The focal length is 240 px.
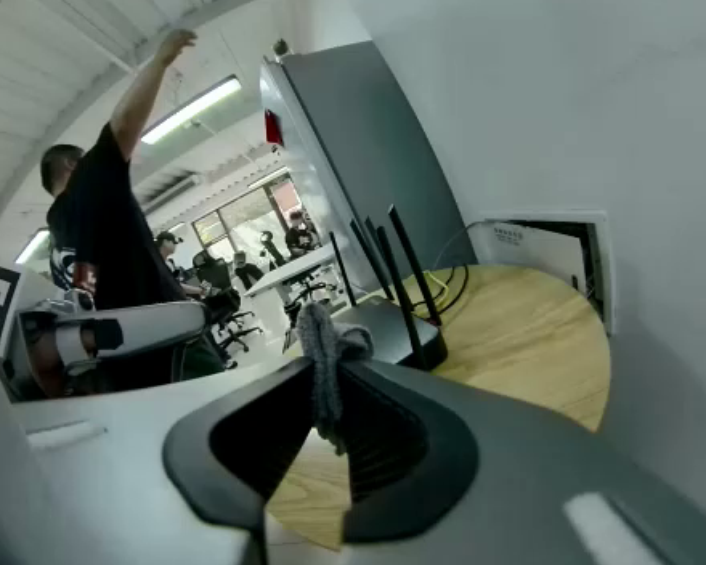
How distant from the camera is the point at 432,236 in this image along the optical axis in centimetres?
77.7

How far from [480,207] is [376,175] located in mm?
318

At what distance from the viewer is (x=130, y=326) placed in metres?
0.125

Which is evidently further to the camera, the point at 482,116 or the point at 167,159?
the point at 167,159

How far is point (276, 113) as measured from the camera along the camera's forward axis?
68.0cm

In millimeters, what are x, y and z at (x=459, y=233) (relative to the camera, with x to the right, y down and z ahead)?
(374, -161, 800)

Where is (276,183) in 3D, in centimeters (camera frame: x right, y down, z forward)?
(-113.4, -145.6, 327.9)

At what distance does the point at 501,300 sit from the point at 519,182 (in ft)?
0.707

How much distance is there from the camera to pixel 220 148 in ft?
9.807

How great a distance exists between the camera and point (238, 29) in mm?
1425

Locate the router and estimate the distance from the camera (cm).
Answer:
[387,317], 43.7 cm

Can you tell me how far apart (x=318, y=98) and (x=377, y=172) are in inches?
11.58

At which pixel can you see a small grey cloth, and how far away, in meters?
(324, 355), 0.109 meters

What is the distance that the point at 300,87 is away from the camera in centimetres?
56.8

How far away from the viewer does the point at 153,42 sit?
3.315 ft

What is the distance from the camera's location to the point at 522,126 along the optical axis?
29.2 cm

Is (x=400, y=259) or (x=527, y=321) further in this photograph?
(x=400, y=259)

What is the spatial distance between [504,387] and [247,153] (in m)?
4.189

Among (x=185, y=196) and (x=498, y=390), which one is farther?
(x=185, y=196)
